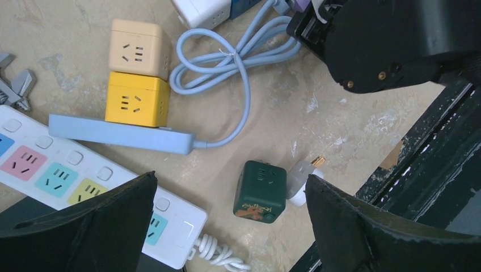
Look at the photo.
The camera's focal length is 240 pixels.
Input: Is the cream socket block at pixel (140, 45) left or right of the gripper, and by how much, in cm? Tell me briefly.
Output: Should be 10.7 cm left.
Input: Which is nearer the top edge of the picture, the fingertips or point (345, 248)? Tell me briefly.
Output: The fingertips are closer to the top edge than point (345, 248).
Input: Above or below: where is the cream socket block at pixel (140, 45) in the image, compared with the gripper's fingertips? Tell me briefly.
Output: The cream socket block at pixel (140, 45) appears above the gripper's fingertips in the image.
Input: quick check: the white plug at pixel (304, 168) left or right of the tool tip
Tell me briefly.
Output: Right, I think.
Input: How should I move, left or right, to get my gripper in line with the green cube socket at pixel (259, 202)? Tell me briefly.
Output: The answer is right.
